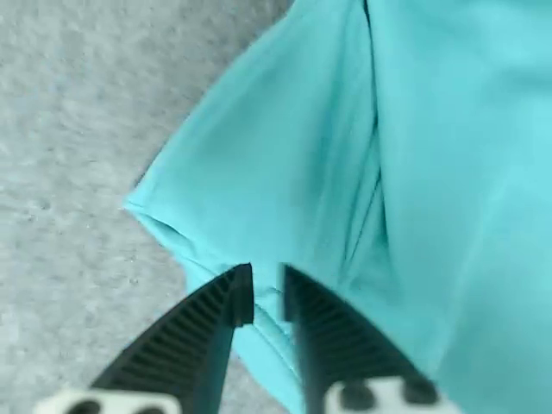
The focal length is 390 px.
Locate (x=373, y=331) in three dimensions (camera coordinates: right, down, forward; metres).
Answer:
(0.024, 0.030, 0.095)

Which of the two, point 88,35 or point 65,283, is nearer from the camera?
point 88,35

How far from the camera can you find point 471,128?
0.157 metres

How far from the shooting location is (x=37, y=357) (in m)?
0.233

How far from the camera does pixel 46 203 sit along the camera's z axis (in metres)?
0.216

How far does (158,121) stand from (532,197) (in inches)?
6.72

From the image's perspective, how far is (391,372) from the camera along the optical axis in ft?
0.268

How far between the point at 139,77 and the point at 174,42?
25mm

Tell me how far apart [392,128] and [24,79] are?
19.2cm

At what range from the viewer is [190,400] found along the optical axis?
0.076m

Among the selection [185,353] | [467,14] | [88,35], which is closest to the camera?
[185,353]

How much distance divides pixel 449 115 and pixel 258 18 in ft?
0.304

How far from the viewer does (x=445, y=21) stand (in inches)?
6.17

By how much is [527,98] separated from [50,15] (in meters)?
0.227

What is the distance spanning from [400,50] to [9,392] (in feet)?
0.960

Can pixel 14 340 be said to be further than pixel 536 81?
Yes

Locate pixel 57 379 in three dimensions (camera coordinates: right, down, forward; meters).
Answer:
(-0.129, 0.101, 0.231)

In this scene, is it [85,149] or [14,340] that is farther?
[14,340]

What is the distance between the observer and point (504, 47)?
0.154 metres

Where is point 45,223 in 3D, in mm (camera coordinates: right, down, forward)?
(-128, 9, 218)

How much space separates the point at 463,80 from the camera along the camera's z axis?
15.6 centimetres

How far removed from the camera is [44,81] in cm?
20.6

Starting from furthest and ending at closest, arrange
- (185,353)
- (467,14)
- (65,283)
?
(65,283), (467,14), (185,353)
